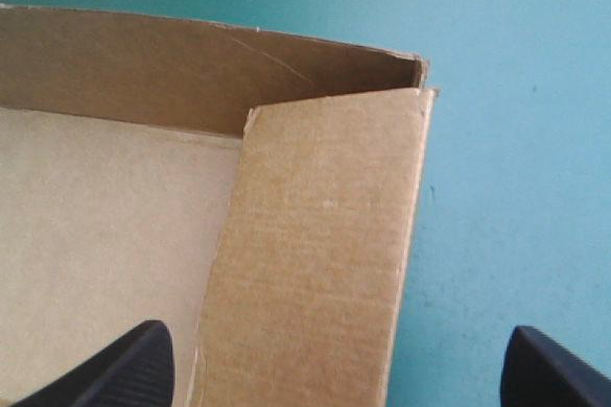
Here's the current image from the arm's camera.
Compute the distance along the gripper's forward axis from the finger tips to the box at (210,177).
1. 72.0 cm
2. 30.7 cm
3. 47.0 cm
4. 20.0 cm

4.

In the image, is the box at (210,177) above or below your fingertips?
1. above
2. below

1.

